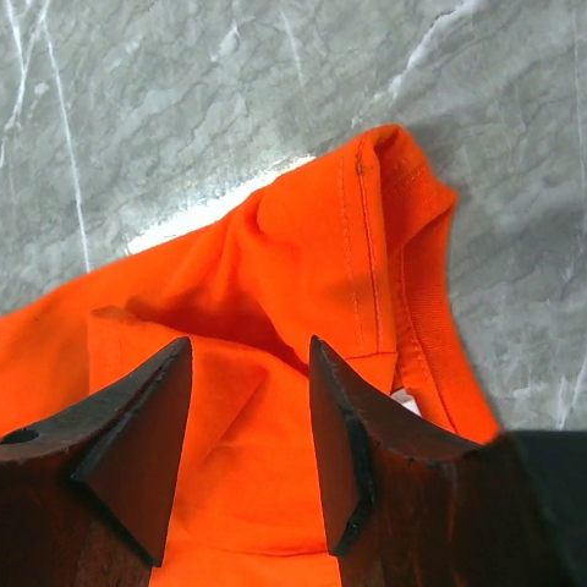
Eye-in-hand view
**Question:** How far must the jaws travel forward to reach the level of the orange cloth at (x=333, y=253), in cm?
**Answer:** About 4 cm along the axis.

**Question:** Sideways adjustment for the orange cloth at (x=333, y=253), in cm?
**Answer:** My estimate is 3 cm right.

